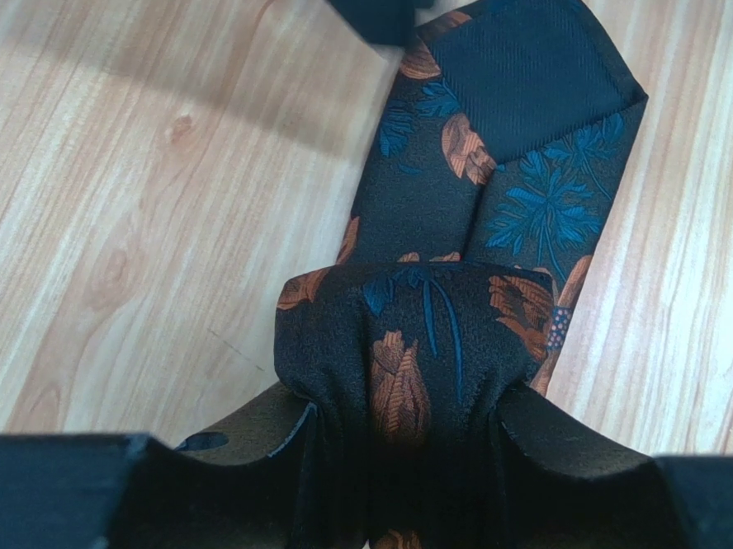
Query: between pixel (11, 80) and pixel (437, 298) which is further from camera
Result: Pixel (11, 80).
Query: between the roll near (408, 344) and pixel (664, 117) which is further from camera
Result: Pixel (664, 117).
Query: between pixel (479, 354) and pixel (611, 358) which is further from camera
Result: Pixel (611, 358).
